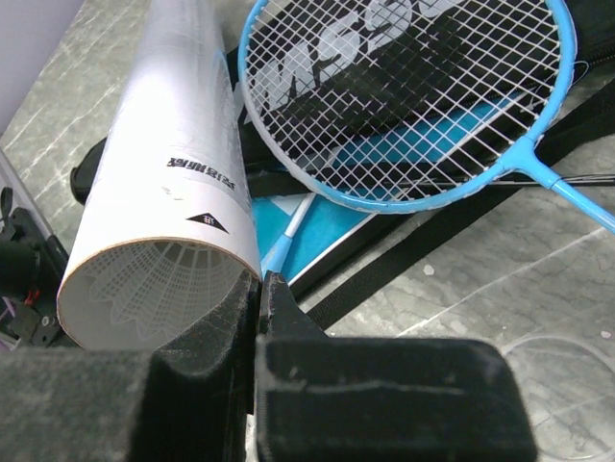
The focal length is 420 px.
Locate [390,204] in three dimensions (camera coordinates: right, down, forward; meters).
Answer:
(0.051, -0.016, 0.261)

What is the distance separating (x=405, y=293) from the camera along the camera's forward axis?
0.283 metres

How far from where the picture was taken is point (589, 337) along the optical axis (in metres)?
0.235

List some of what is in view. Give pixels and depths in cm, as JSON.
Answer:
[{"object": "white tube", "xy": [175, 144], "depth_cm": 15.1}]

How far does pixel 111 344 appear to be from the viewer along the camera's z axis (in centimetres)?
14.4

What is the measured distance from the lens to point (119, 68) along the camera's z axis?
0.501 m

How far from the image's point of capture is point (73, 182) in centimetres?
36.5

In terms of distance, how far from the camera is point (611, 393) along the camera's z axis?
22.5 cm

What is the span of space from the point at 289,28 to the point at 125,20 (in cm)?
29.6

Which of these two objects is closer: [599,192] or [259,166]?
[599,192]

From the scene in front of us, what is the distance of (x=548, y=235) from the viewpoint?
25.5 centimetres

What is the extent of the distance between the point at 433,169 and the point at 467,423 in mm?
252

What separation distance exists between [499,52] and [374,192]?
115 millimetres

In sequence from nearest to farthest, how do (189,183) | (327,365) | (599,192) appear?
(327,365)
(189,183)
(599,192)

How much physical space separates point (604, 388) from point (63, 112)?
24.52 inches

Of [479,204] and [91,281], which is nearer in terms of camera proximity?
[91,281]

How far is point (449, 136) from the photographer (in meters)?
0.274

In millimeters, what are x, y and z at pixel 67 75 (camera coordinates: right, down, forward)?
(-333, -216, 555)
